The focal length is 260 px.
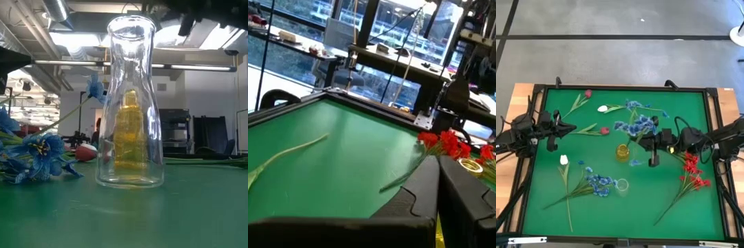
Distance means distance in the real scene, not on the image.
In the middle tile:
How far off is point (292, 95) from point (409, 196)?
651 mm

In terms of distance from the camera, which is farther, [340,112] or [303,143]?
[340,112]

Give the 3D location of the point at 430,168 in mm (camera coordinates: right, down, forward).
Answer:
(20, 15, 86)

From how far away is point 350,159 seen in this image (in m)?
0.544

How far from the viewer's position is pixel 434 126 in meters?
0.750

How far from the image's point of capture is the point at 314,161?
50.4 cm

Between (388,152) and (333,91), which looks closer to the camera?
(388,152)

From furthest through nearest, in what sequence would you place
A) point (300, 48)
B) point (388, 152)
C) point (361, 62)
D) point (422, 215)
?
point (300, 48), point (361, 62), point (388, 152), point (422, 215)

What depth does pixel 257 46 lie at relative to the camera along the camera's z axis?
12.118 ft

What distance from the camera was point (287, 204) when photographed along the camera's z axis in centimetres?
38.2

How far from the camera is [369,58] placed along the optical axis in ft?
3.824

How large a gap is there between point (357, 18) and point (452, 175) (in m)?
3.594

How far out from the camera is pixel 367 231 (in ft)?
0.119

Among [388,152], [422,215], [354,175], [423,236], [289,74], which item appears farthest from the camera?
[289,74]

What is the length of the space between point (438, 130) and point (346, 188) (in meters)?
0.390

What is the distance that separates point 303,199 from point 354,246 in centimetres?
38.8

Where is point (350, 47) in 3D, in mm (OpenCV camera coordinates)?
(-94, -346, 1183)

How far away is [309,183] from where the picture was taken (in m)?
0.437

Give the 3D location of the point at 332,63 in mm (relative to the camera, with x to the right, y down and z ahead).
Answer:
(-326, -521, 2275)

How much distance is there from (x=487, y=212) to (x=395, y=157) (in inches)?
21.63

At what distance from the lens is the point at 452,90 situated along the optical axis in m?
0.682

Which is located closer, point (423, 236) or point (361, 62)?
point (423, 236)
